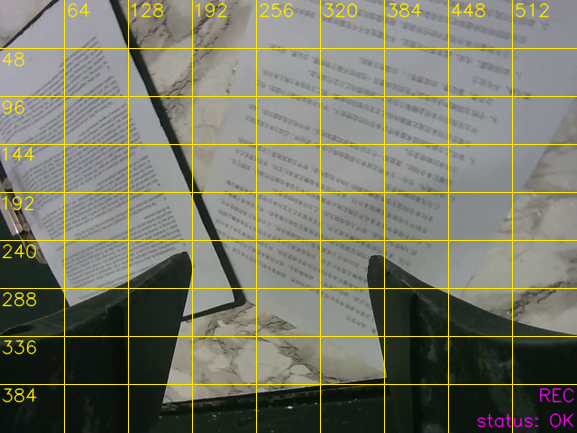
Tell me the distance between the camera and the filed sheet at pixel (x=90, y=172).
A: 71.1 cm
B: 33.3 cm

B

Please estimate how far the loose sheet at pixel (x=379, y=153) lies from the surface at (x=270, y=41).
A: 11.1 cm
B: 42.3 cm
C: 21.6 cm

A

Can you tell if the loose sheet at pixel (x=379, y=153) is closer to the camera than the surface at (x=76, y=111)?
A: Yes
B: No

A

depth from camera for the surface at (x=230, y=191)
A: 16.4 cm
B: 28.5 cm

B

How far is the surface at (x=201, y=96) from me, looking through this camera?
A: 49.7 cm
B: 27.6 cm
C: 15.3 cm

B

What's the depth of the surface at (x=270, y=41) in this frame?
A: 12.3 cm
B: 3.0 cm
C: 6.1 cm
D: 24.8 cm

D

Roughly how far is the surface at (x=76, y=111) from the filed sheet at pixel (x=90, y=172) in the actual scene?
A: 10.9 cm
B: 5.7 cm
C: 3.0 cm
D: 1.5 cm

B

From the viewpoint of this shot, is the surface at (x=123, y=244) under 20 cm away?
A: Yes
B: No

B

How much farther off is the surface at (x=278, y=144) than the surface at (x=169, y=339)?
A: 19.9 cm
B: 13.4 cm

B

